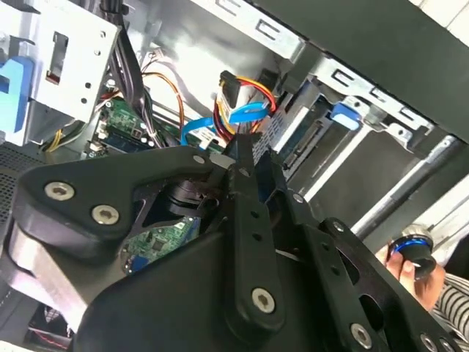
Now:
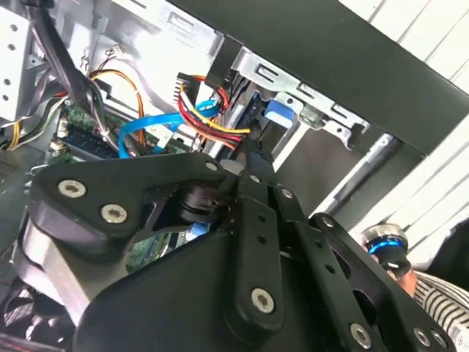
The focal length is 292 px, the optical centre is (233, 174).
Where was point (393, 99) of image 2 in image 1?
[462, 102]
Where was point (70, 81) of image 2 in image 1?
[133, 85]
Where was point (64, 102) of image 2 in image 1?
[106, 104]
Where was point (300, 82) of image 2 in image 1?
[374, 87]
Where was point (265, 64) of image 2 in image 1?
[343, 69]
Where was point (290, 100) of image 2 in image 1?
[357, 104]
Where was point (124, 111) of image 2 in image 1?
[163, 113]
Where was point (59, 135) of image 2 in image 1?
[100, 136]
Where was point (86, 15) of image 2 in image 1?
[140, 19]
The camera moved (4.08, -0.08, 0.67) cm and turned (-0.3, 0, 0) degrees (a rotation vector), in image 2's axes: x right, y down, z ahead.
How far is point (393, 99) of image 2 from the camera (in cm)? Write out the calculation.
Match in image 1: (462, 102)
Lens distortion: small
Corrected for the turn = (462, 102) rotated by (0.3, 0, 0) degrees = (462, 100)
Disparity in x = 462 − 393 = 69 px
Pixels from centre = 462 − 233 = 229 px
Depth = (focal length × move right − pixels from centre × move ahead) / disparity = (292 × 4.08 − 229 × 0.67) / 69 = (1191.36 − 153.43) / 69 = 1037.93 / 69 = 15.0 cm
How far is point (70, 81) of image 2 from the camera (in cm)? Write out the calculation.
Match in image 1: (133, 85)
Lens distortion: small
Corrected for the turn = (133, 85) rotated by (0.3, 0, 0) degrees = (133, 83)
Disparity in x = 133 − 70 = 63 px
Pixels from centre = 133 − 233 = -100 px
Depth = (focal length × move right − pixels from centre × move ahead) / disparity = (292 × 4.08 − (-100) × 0.67) / 63 = (1191.36 − (-67)) / 63 = 1258.36 / 63 = 20.0 cm
